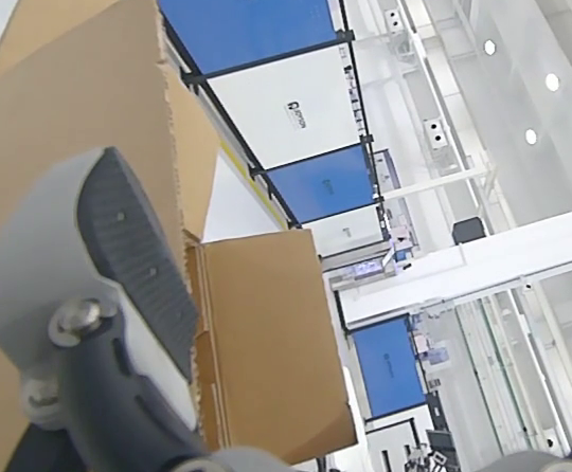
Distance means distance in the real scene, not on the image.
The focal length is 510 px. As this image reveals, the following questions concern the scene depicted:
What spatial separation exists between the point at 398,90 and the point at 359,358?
149.31 inches

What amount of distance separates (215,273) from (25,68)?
0.316 meters

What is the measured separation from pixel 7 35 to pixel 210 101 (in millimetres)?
3380

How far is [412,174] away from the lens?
699.8cm

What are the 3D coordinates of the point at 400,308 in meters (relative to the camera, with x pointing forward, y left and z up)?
(6.471, -1.457, -0.932)

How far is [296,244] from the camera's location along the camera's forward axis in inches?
22.30

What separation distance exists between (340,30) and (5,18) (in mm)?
1926

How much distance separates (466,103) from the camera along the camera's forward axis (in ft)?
23.614

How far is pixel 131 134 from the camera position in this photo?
221 millimetres

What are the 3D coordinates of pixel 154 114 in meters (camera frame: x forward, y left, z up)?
(0.218, 0.055, 0.051)

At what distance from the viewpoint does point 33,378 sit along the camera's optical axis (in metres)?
0.093

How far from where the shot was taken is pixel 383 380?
22.727 ft

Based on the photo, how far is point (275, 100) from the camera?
3.612 m

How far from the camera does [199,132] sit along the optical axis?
542 mm

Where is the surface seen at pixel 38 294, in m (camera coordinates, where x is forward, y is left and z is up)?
(0.092, 0.040, -0.009)

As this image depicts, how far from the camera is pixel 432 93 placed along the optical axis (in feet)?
22.988

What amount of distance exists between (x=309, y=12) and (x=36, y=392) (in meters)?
3.099

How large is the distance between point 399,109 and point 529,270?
9.455 ft
